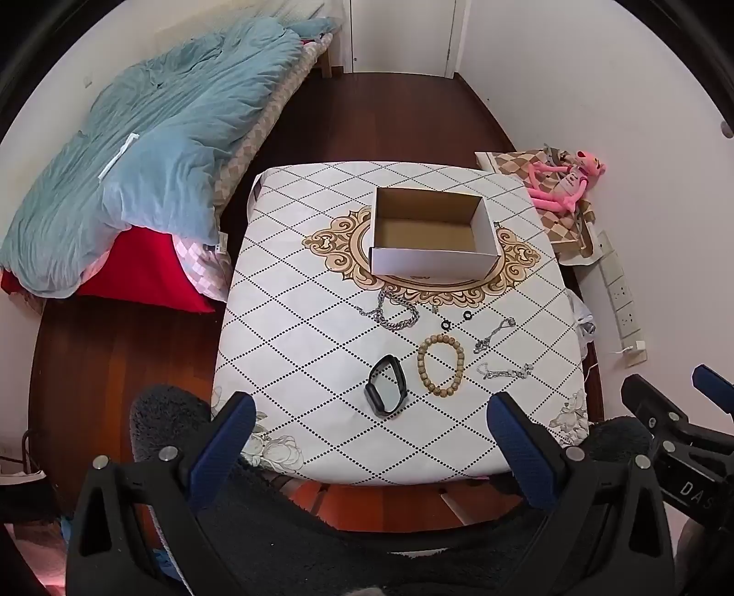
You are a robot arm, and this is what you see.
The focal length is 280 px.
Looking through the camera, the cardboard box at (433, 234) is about 44.9 centimetres away.
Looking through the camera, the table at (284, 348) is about 37.4 centimetres away.
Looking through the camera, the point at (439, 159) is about 121.5 centimetres away.
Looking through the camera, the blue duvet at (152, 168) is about 35.1 centimetres away.
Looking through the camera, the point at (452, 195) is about 40.7 centimetres away.
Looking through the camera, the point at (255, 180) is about 55.7 centimetres away.
